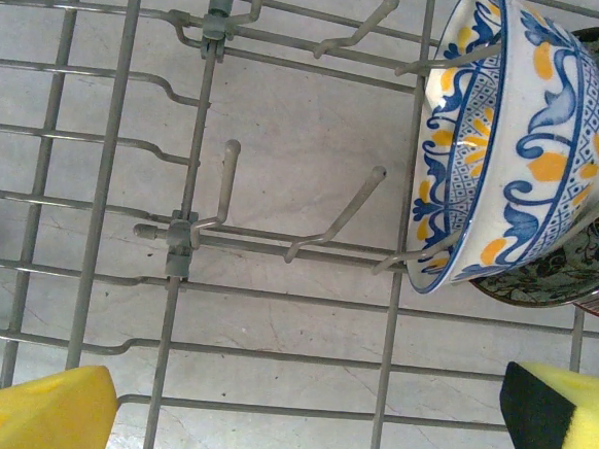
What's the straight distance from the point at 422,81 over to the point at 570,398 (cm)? 18 centimeters
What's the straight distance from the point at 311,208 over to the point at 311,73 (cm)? 8 centimeters
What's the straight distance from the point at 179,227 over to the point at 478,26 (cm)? 16 centimeters
